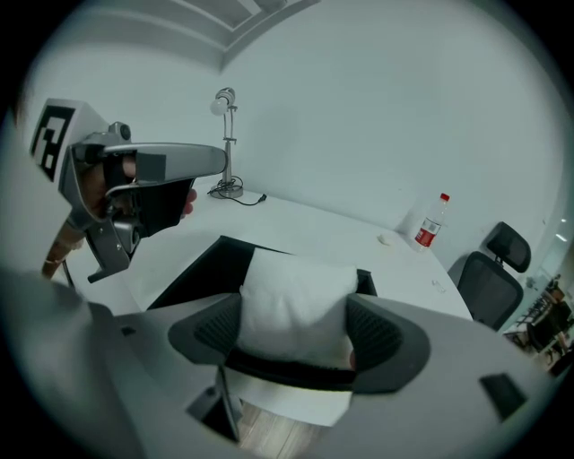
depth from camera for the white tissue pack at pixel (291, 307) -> The camera sees the white tissue pack at pixel (291, 307) at a depth of 7.8 centimeters.
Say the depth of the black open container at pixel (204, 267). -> Along the camera's viewing axis, the black open container at pixel (204, 267) is 14.1 centimeters out.
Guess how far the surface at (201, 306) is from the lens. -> Measured from the camera, the surface at (201, 306) is 5.8 centimeters away.
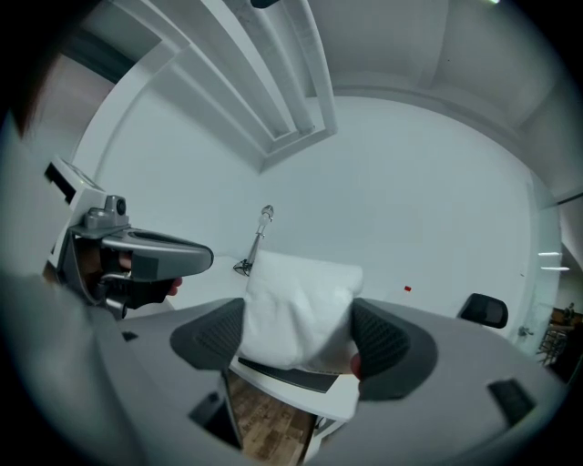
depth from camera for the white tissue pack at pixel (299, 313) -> The camera sees the white tissue pack at pixel (299, 313) at a depth of 8.0 centimeters.
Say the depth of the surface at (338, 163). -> Along the camera's viewing axis, the surface at (338, 163) is 84.4 centimeters out.
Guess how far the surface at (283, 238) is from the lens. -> Measured from the camera, the surface at (283, 238) is 90.1 centimeters away.
